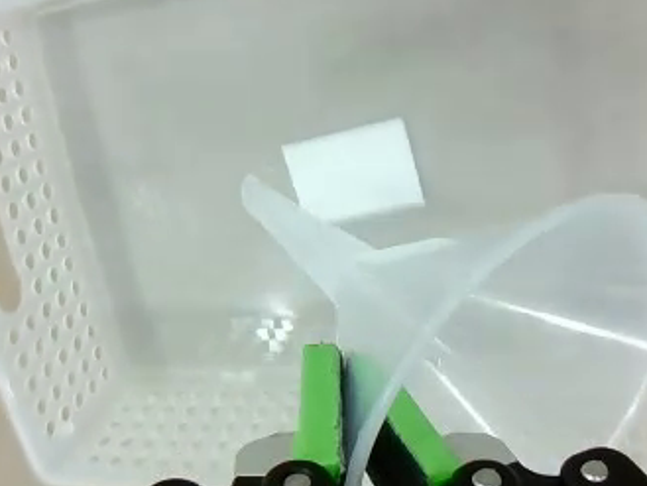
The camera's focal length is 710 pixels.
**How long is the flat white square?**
5.0 centimetres

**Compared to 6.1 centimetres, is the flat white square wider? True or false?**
False

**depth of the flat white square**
28.2 centimetres

